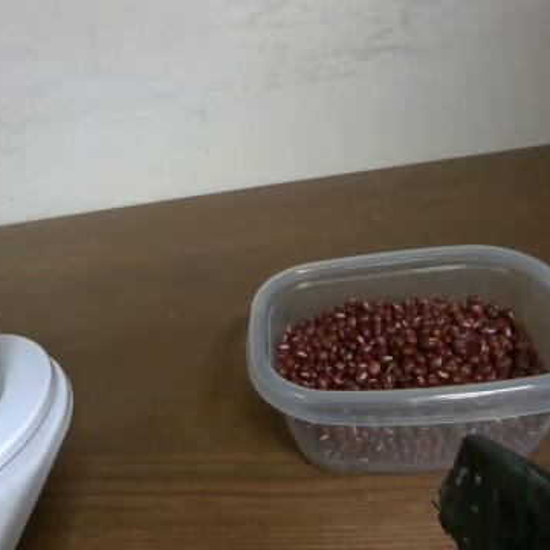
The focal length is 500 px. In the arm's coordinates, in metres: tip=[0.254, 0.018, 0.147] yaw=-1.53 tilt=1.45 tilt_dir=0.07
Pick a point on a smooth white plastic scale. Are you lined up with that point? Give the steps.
Smooth white plastic scale: at (16, 440)
Spot straight below the gripper: below the picture
Error right in the picture ~ -0.141 m
Error up in the picture ~ 0.123 m
Picture right, in the arm's axes = (cos(yaw), sin(yaw)) = (cos(-1.53), sin(-1.53)) = (0.041, -0.999)
Picture up, in the arm's axes = (-sin(yaw), cos(yaw)) = (0.999, 0.041)
Move = error right * picture right + error up * picture up = -0.141 * (0.041, -0.999) + 0.123 * (0.999, 0.041) = (0.117, 0.146) m
Goal = tip + move = (0.254, 0.018) + (0.117, 0.146) = (0.371, 0.164) m
Length of the move = sqrt(0.117**2 + 0.146**2) = 0.187 m
Lined up (within 0.02 m)? 0.187 >= 0.02, so no
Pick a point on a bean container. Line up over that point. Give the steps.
Bean container: at (382, 430)
Spot straight below the gripper: below the picture
Error right in the picture ~ 0.054 m
Error up in the picture ~ 0.093 m
Picture right, in the arm's axes = (cos(yaw), sin(yaw)) = (cos(-1.53), sin(-1.53)) = (0.041, -0.999)
Picture up, in the arm's axes = (-sin(yaw), cos(yaw)) = (0.999, 0.041)
Move = error right * picture right + error up * picture up = 0.054 * (0.041, -0.999) + 0.093 * (0.999, 0.041) = (0.095, -0.050) m
Goal = tip + move = (0.254, 0.018) + (0.095, -0.050) = (0.349, -0.032) m
Length of the move = sqrt(0.095**2 + (-0.050)**2) = 0.107 m
Already lined up (within 0.02 m)? 0.107 >= 0.02, so no
